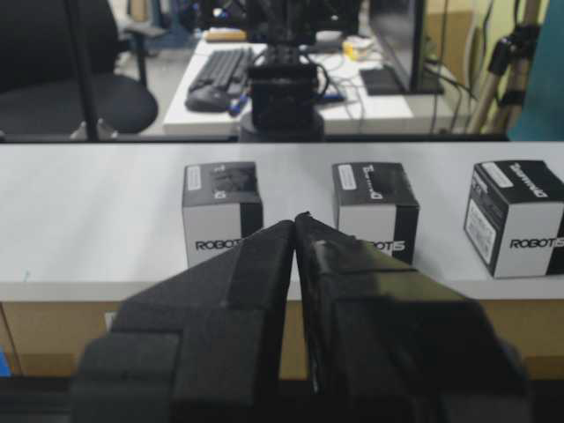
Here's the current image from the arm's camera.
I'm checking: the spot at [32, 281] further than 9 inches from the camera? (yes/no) Yes.
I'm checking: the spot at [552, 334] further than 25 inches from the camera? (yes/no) No.
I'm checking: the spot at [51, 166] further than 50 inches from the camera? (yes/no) No.
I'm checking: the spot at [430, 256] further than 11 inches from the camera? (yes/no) Yes.
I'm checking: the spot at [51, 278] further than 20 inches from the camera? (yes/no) No.
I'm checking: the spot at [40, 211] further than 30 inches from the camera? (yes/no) No.
